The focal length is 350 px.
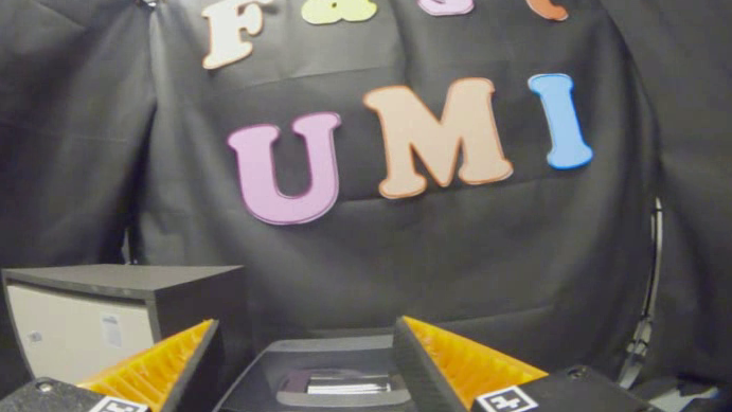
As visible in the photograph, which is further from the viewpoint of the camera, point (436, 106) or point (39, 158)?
point (436, 106)

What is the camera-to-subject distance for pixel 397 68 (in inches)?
34.82

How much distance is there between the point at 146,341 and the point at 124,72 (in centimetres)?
96.6

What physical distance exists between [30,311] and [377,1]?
1.277 m

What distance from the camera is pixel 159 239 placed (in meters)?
0.880

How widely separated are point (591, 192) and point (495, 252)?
0.360 meters

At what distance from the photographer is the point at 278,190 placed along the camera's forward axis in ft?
2.876

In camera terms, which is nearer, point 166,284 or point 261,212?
point 166,284

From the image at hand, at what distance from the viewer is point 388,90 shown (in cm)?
87.4

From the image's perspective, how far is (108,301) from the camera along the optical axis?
1.146 feet

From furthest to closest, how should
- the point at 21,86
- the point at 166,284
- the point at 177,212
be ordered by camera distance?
1. the point at 177,212
2. the point at 21,86
3. the point at 166,284

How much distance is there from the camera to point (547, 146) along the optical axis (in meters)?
0.853

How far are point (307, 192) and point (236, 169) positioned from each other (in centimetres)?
21.5

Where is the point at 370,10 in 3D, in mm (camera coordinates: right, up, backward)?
(38, 687, -912)

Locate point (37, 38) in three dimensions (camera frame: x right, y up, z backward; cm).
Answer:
(-82.4, 49.2, -47.3)

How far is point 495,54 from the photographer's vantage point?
88.2 cm

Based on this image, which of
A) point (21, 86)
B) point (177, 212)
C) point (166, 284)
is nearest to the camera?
point (166, 284)

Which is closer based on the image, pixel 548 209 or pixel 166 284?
pixel 166 284

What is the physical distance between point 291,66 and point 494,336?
1.021 metres

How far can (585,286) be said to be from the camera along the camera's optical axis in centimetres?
81.6

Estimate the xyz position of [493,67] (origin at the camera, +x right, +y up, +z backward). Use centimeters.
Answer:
(38.2, 44.3, -87.9)

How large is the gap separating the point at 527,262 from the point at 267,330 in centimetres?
71.1

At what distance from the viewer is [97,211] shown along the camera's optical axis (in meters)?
0.695
